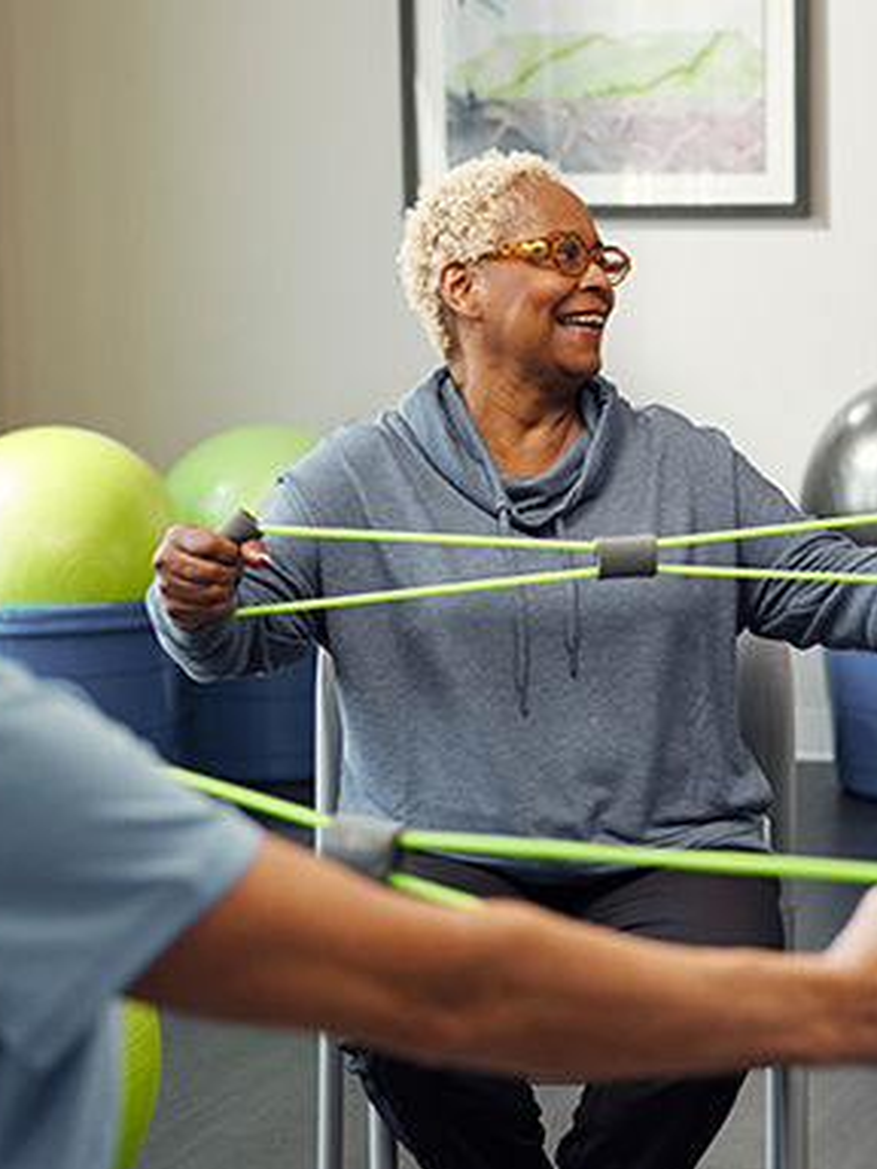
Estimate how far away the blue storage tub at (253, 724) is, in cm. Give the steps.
Endpoints: (171, 724), (316, 724)
True span ≈ 33.1 cm
Span in the image = 316 - 171 = 145 px
Focal length ≈ 2500 px
Depth = focal length · true span / span in the image = 2500 · 33.1 / 145 = 570.7 cm
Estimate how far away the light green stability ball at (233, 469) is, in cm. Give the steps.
Endpoints: (170, 496), (320, 437)
True span ≈ 35.6 cm
Span in the image = √((320 - 170)² + (496 - 437)²) = 161 px
Depth = focal length · true span / span in the image = 2500 · 35.6 / 161 = 552.8 cm
